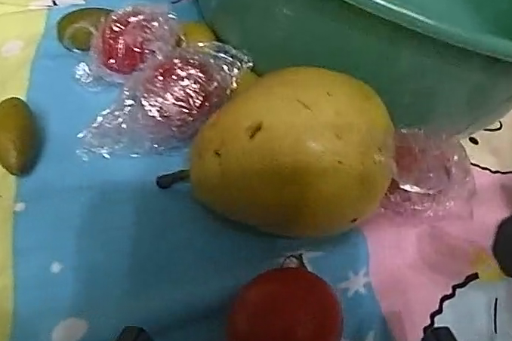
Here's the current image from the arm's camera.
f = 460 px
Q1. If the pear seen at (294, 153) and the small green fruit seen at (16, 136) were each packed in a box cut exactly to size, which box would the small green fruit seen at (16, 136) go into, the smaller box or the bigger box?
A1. The smaller box.

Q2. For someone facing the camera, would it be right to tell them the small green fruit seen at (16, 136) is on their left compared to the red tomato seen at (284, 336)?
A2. No.

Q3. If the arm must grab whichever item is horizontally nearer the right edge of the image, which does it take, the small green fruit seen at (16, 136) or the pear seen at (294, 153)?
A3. The pear.

